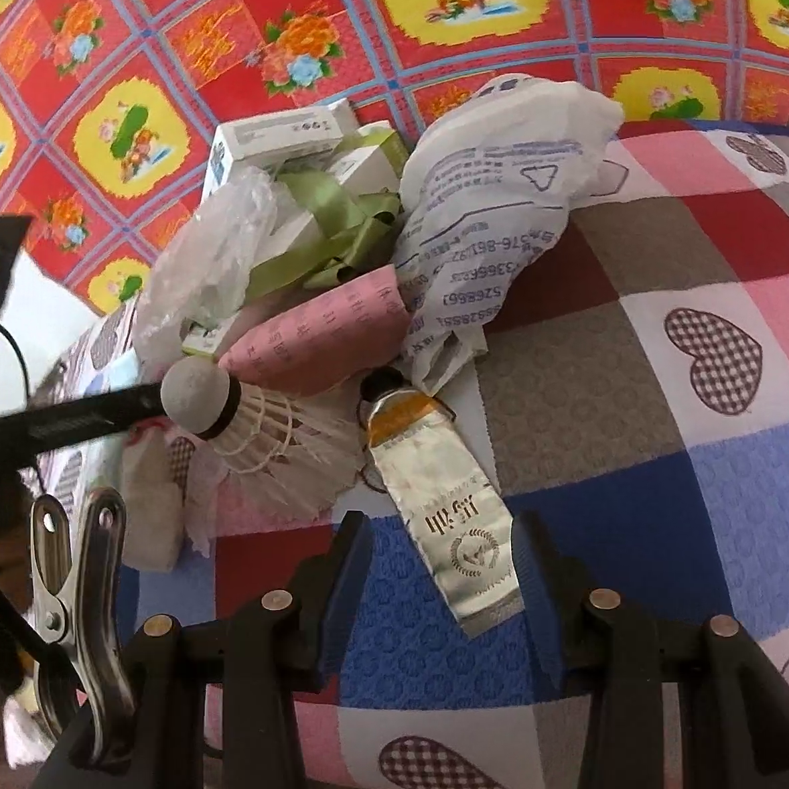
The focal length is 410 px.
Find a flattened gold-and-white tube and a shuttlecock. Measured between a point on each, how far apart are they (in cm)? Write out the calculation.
Flattened gold-and-white tube: pixel (444, 502), depth ≈ 15.8 cm
Shuttlecock: pixel (263, 435), depth ≈ 14.2 cm
Offset across the image ≈ 7.1 cm
Depth offset = 15.8 - 14.2 = 1.6 cm
Straight-line distance = sqrt(offset across the image^2 + depth offset^2) = sqrt(7.1^2 + 1.6^2) = 7.3 cm
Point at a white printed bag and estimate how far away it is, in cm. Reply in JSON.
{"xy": [497, 221], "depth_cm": 13.8}
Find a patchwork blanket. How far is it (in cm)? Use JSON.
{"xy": [745, 435], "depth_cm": 13.3}
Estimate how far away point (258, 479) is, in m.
0.152
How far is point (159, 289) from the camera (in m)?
0.155
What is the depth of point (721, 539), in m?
0.120
